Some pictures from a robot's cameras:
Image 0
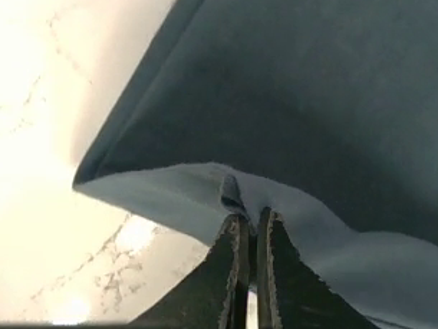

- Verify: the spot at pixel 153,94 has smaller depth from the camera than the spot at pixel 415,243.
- Yes.
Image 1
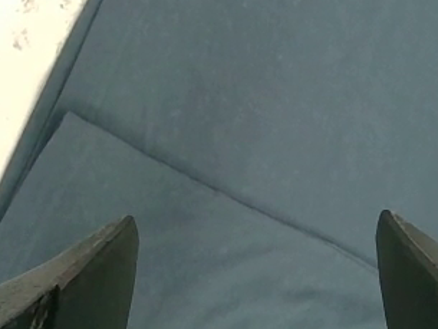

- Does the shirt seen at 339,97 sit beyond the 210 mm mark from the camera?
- Yes.
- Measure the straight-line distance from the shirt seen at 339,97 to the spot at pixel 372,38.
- Straight line: 56 mm.
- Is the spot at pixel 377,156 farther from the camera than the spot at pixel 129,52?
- Yes.
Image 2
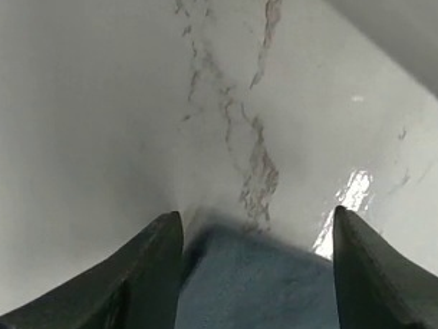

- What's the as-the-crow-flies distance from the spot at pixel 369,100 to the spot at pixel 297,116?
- About 24 mm apart.
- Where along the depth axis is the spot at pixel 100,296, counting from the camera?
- 92 mm from the camera.
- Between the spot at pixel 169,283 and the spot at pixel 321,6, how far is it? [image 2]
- Just about 81 mm.
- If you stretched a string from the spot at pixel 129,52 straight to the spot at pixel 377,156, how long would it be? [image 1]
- Looks like 204 mm.
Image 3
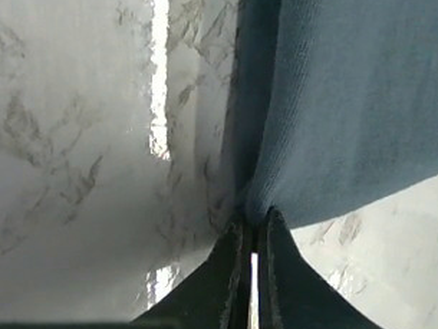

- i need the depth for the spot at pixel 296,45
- Maybe 134 mm.
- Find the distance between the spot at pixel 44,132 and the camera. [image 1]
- 312 mm or so.
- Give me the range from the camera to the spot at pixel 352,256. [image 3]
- About 207 mm.
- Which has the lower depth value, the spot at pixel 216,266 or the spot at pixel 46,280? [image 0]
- The spot at pixel 216,266, it seems.
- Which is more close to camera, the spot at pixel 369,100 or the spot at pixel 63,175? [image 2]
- It's the spot at pixel 63,175.
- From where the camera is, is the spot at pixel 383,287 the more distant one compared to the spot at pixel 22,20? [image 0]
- Yes.
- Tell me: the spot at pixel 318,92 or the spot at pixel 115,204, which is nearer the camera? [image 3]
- The spot at pixel 115,204 is closer to the camera.
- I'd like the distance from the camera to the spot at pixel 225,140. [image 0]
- That's 246 mm.
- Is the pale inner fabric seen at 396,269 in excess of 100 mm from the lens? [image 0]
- Yes.
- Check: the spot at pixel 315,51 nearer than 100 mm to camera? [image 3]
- No.
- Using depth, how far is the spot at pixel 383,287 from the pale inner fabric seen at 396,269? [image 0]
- About 12 mm, straight-line.
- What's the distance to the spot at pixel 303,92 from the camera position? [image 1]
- Somewhere near 390 mm.
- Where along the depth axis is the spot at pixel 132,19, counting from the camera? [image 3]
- Roughly 109 mm from the viewpoint.
